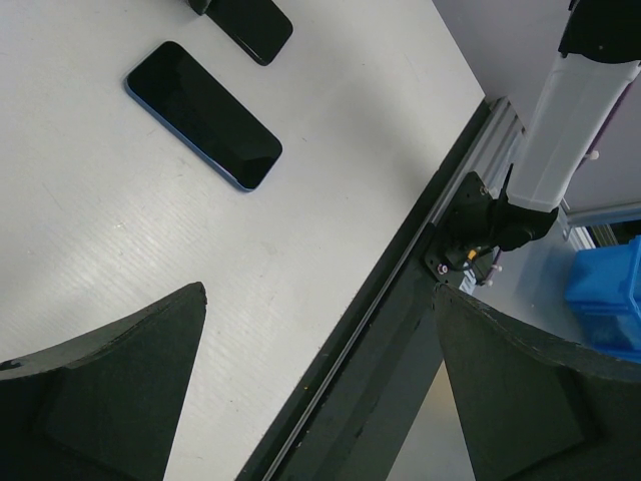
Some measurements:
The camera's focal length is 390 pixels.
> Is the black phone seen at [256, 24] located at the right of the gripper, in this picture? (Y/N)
N.
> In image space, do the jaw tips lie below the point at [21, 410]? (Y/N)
N.
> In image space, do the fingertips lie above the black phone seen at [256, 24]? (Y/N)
N.
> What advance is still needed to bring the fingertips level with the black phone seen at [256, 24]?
Approximately 36.2 centimetres.
